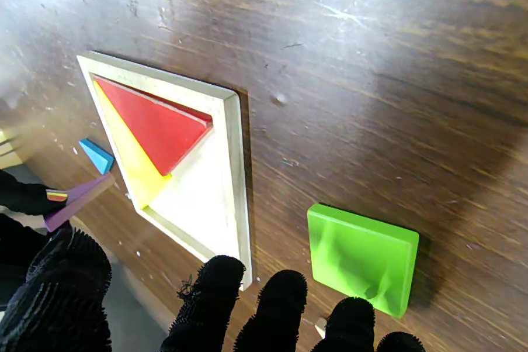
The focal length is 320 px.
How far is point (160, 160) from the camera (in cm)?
24.1
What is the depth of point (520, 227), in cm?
10.1
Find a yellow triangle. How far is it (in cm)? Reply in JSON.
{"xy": [143, 180], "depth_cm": 30.3}
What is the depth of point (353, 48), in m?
0.11
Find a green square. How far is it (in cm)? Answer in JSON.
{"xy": [364, 248], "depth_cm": 14.5}
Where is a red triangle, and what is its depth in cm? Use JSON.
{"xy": [167, 126], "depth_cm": 20.5}
